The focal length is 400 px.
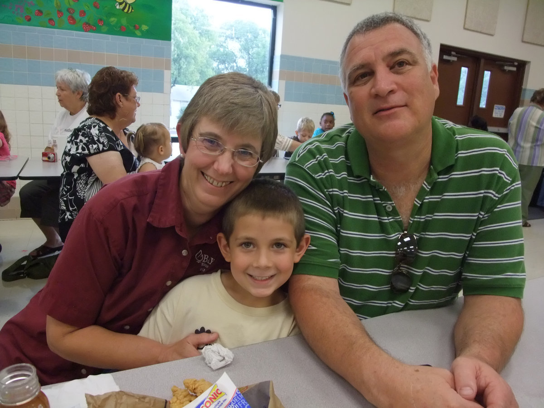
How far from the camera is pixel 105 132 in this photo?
97.5 inches

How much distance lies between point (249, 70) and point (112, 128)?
10.9 feet

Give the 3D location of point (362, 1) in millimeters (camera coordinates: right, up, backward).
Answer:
(1300, 2901, -5660)

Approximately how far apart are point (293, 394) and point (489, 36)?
7.66 m

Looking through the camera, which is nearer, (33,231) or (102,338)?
(102,338)

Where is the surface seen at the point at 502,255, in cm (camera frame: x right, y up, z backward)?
(70, -16, -121)

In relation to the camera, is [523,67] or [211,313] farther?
[523,67]

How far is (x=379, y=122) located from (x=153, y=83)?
4180 millimetres

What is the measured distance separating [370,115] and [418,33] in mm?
339

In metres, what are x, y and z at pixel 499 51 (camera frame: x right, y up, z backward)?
(3.96, 2.65, -6.90)

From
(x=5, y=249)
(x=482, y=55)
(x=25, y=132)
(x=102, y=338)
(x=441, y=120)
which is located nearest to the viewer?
(x=102, y=338)

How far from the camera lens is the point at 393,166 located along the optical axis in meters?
1.33

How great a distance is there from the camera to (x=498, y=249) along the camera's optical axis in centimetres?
121

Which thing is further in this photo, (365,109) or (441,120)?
(441,120)

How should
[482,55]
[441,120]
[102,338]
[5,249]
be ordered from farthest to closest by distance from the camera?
1. [482,55]
2. [5,249]
3. [441,120]
4. [102,338]

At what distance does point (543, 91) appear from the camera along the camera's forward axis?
527 cm

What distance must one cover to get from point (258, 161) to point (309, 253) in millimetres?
319

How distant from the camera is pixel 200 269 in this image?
4.17 feet

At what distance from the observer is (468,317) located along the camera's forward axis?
1139 mm

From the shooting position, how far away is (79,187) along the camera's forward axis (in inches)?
98.3

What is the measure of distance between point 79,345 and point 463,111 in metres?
7.51

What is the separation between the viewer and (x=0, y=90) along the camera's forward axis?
4.29 meters

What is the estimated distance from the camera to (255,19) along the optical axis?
17.8 feet
